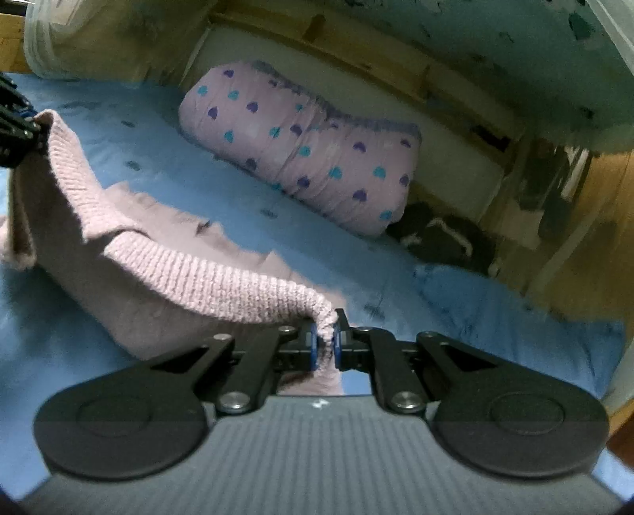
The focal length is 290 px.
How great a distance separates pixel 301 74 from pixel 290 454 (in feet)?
5.24

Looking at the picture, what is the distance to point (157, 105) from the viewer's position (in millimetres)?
1178

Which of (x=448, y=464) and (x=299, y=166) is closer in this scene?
(x=448, y=464)

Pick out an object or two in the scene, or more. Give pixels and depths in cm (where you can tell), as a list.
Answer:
- garment (166, 253)
- bedsheet (317, 246): 72.0 cm

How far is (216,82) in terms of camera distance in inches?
34.05

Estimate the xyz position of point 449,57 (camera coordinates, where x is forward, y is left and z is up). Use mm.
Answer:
(1039, -580, 851)

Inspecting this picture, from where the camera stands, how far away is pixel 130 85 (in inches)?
43.37

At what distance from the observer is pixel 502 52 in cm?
71.1

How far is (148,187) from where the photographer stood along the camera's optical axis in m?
0.50

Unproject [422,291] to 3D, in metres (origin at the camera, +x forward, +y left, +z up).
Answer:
(0.778, -0.281, -0.126)

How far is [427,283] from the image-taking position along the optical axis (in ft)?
2.60

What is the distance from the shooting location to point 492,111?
1216mm

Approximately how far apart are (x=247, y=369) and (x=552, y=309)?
0.95 m

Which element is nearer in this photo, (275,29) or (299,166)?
(299,166)

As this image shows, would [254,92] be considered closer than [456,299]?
No

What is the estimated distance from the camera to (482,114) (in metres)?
1.24

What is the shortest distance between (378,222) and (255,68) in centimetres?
73.8

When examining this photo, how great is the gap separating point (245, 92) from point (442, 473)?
3.440 feet
